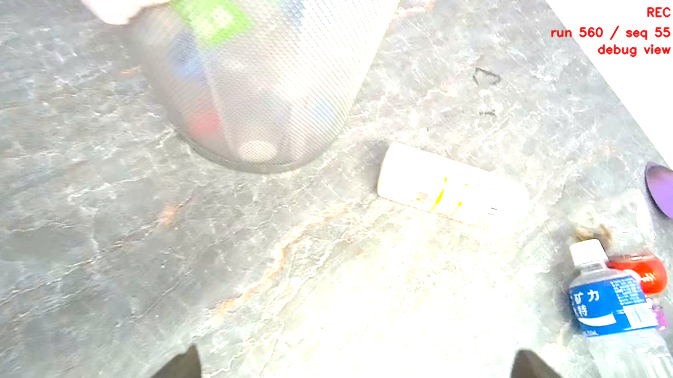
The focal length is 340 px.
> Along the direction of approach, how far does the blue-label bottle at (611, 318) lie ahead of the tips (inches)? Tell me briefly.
Close to 7.0 inches.
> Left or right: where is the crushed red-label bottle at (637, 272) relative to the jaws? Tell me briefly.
Hmm, right.
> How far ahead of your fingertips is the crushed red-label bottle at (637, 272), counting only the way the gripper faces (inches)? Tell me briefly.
8.8 inches or so.
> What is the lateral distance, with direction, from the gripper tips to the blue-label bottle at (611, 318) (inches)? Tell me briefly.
Roughly 10.3 inches right for the blue-label bottle at (611, 318).
